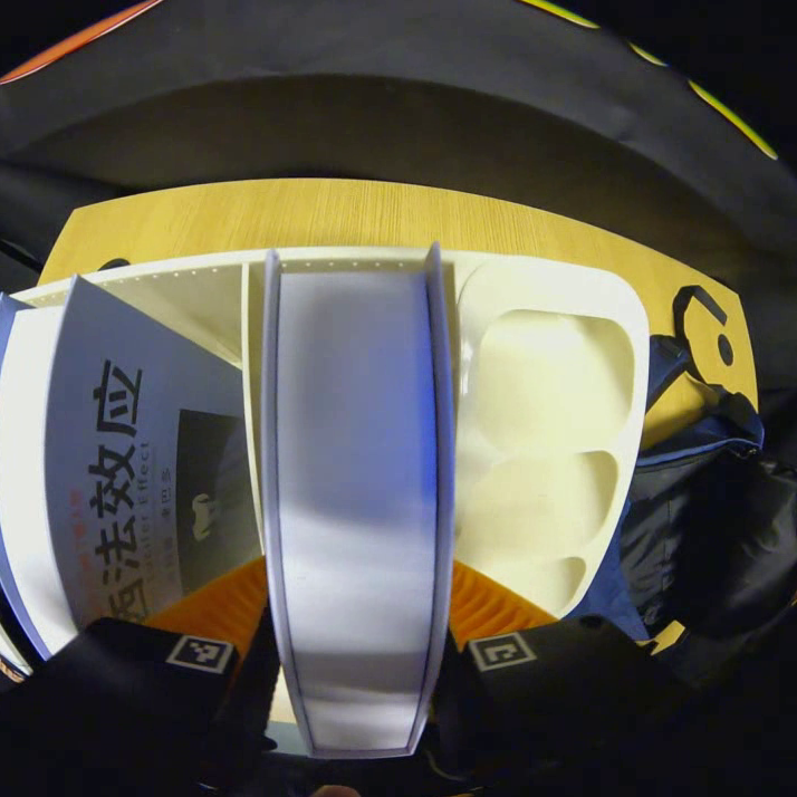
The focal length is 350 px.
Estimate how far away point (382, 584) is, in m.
0.08
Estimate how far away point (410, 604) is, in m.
0.08
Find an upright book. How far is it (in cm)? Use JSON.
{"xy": [356, 491], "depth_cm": 8.2}
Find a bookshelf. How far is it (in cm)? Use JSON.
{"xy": [547, 381], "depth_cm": 12.2}
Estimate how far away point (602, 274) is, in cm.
10.4
